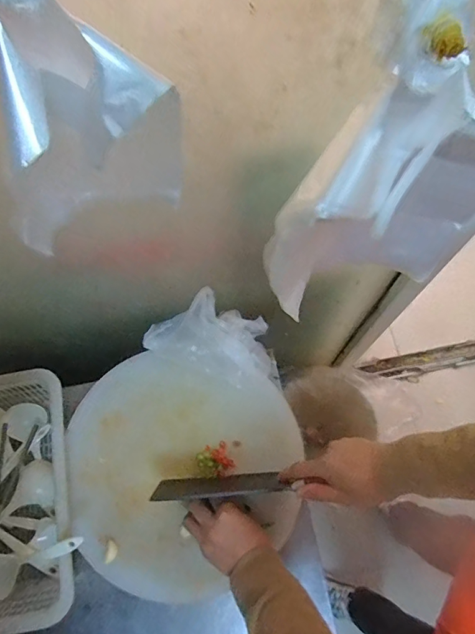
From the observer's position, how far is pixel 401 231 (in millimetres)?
525

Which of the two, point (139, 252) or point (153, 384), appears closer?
point (139, 252)

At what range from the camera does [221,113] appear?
0.347 metres

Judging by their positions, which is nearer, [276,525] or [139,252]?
[139,252]

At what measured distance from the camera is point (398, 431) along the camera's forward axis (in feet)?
3.607

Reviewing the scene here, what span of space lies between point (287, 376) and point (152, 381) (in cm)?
53.1

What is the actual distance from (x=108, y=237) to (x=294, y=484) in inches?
15.01

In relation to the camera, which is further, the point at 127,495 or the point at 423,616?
the point at 423,616

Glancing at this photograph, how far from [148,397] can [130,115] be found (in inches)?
18.22

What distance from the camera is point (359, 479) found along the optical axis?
482 mm

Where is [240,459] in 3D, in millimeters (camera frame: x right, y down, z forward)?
(4, 222, 615)

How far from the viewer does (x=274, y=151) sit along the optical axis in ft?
1.299

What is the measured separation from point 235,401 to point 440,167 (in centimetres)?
41.1

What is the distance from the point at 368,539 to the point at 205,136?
142.8cm

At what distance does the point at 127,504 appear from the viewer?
59.0 centimetres

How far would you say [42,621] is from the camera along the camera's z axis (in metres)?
0.487

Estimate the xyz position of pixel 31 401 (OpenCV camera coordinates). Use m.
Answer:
(-0.344, 0.143, 0.666)

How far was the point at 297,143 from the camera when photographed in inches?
15.49

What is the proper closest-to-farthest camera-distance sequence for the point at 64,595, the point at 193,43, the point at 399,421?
the point at 193,43 → the point at 64,595 → the point at 399,421

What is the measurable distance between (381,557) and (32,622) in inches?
46.53

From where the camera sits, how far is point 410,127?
392 mm

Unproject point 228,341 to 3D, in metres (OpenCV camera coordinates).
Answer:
(-0.015, 0.041, 0.623)

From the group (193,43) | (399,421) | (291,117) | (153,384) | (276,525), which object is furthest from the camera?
(399,421)
